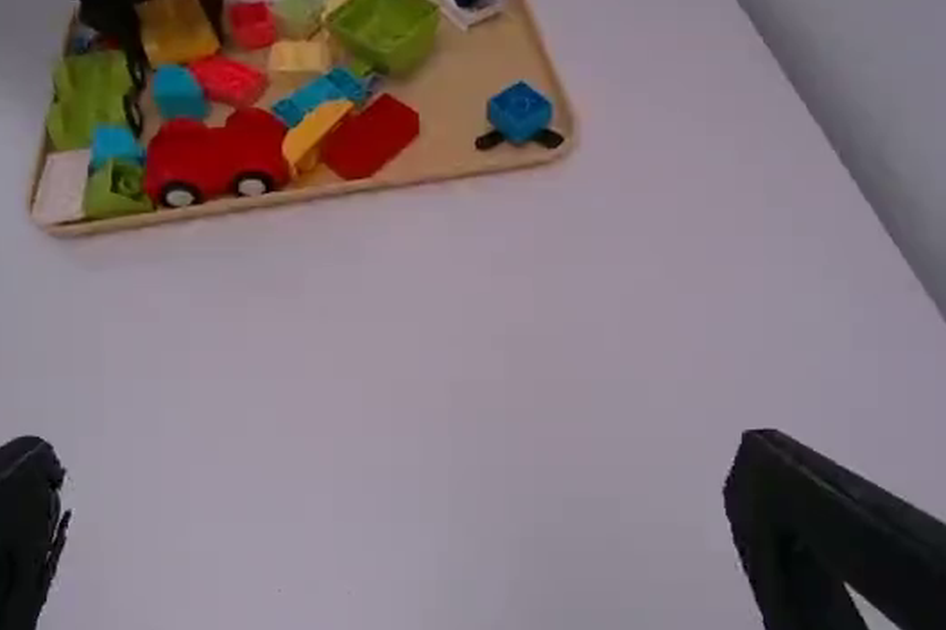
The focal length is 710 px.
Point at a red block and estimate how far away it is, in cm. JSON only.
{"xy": [373, 136], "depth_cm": 47.3}
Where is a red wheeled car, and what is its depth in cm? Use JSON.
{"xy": [197, 161], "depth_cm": 45.8}
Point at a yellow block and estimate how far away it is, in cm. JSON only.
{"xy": [305, 136], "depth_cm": 46.2}
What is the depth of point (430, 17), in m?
0.505
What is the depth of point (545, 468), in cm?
35.8
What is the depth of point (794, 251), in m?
0.424
